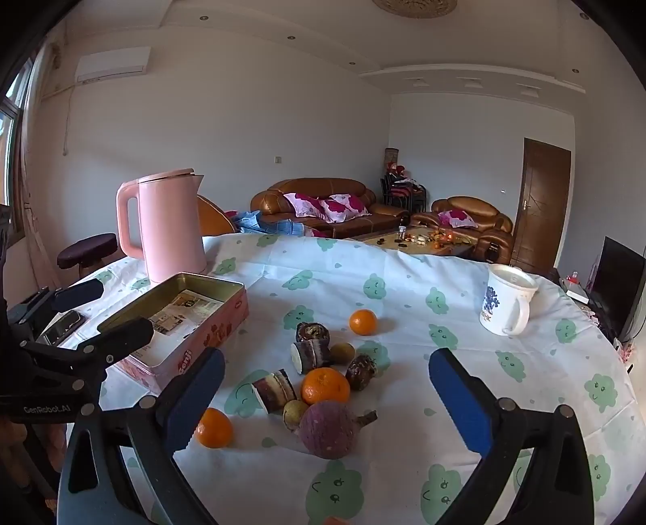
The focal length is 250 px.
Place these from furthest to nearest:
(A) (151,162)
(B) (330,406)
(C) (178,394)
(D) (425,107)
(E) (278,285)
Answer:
(D) (425,107) → (A) (151,162) → (E) (278,285) → (B) (330,406) → (C) (178,394)

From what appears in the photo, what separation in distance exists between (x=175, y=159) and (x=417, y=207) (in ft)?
12.038

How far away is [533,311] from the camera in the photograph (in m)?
0.355

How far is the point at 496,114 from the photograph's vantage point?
106.54 inches

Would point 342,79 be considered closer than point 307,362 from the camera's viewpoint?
No

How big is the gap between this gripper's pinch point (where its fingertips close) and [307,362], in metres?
0.135

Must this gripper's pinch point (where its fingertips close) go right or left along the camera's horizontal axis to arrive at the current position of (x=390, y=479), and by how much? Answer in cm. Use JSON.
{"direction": "right", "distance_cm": 5.2}

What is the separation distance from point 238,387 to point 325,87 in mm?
3932

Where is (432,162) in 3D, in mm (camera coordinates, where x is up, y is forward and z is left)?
(2075, 3808, -1911)

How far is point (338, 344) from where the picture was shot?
28.4 cm

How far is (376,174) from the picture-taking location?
427.7cm

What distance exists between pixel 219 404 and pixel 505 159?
4541 millimetres

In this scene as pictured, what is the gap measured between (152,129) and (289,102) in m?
1.766

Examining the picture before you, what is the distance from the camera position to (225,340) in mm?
309

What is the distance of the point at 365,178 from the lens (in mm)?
4083

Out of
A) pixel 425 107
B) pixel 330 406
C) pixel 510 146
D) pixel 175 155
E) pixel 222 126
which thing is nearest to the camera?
pixel 330 406

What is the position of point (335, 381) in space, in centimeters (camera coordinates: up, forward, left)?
(-9.7, 21.9, -0.9)

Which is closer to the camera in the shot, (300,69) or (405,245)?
(405,245)

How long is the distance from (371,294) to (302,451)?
12.44 inches

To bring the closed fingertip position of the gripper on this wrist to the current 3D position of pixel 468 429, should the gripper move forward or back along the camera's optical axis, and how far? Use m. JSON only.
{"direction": "back", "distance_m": 0.065}

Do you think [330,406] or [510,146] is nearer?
[330,406]

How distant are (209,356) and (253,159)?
9.813ft

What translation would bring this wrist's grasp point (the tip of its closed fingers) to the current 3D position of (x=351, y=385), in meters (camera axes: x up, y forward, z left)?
(-0.074, 0.108, -0.025)

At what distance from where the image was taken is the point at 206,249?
55.5 cm

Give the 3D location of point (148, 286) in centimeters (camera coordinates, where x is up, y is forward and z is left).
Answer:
(-1.8, 42.6, 37.4)

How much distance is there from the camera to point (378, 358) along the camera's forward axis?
0.971 feet

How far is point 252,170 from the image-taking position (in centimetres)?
264.4
